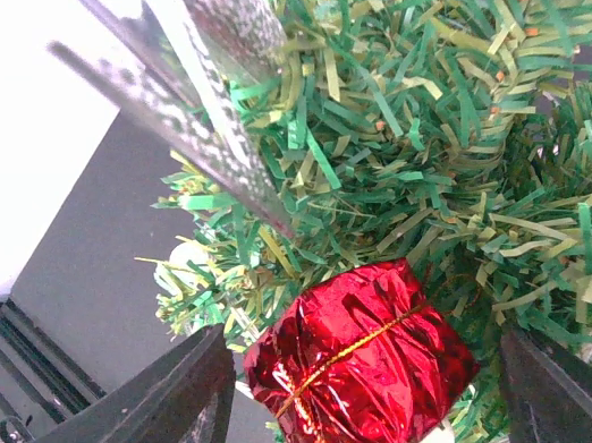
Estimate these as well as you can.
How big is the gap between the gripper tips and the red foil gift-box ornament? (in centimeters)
1.4 cm
